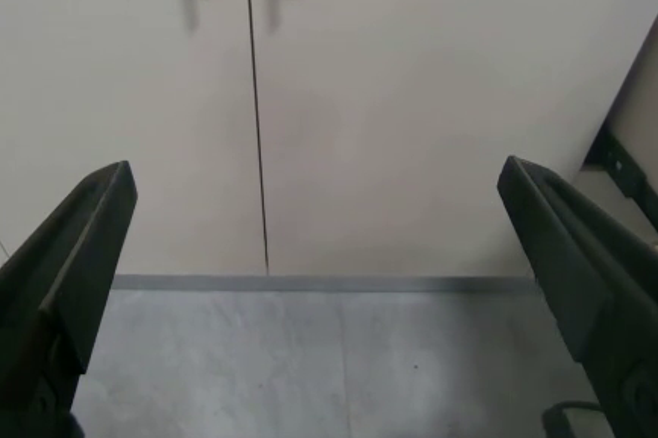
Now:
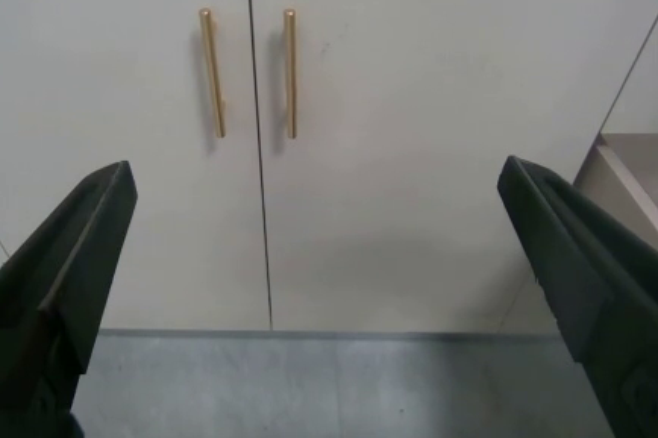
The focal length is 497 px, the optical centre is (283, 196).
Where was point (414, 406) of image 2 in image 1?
[430, 362]
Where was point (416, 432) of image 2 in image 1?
[430, 390]
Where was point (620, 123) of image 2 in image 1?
out of view
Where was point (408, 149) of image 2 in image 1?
[432, 21]
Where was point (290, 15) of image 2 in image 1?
out of view
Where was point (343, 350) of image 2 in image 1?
[348, 303]
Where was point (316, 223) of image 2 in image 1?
[319, 128]
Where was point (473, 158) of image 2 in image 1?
[511, 34]
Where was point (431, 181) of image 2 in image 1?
[458, 68]
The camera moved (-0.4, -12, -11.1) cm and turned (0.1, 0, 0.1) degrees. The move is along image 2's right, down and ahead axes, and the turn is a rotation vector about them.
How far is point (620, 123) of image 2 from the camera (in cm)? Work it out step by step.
Match in image 1: out of view, so can't triangulate
Estimated depth ~ 58.4 cm
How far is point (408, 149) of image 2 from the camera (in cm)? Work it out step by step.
Match in image 1: (432, 21)
Lens distortion: small
With the camera's turn undone = (432, 21) rotated by (-0.1, 0, -0.1) degrees = (432, 22)
Disparity in y = 22 - 149 = -127 px
Pixels from centre = 22 - 196 = -174 px
Depth = (focal length * move down - pixels from centre * move ahead) / disparity = (497 * (-12) - (-174) * (-11.1)) / (-127) = (-5964 - 1931.4) / (-127) = -7895.4 / (-127) = 62.2 cm
